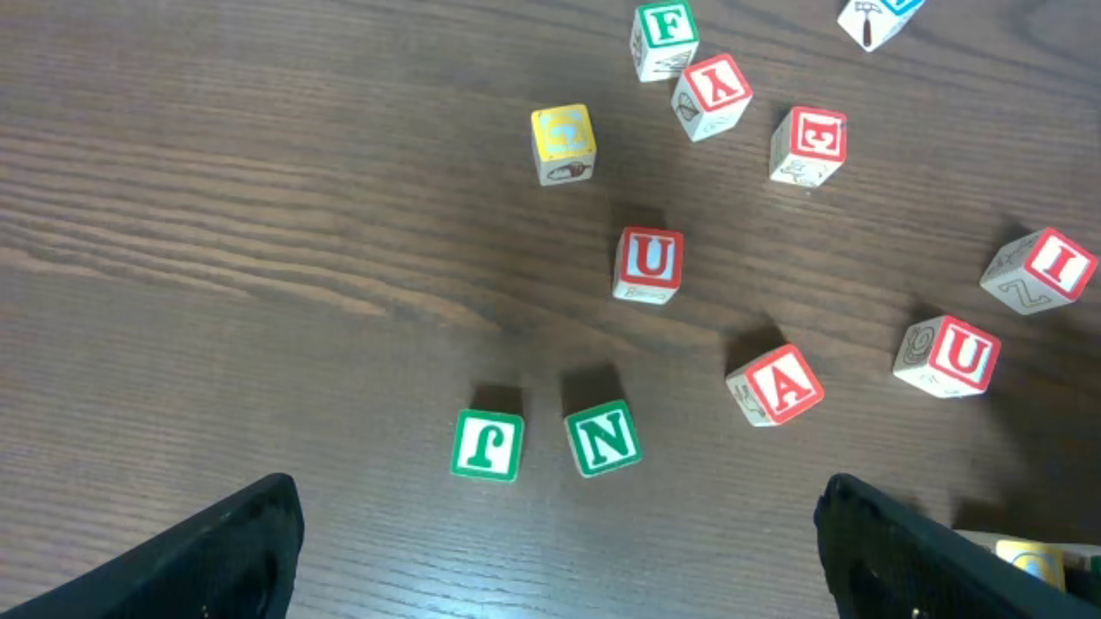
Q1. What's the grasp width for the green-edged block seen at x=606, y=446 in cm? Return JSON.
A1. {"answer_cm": 3.0}

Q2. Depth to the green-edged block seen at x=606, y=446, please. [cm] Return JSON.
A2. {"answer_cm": 25.6}

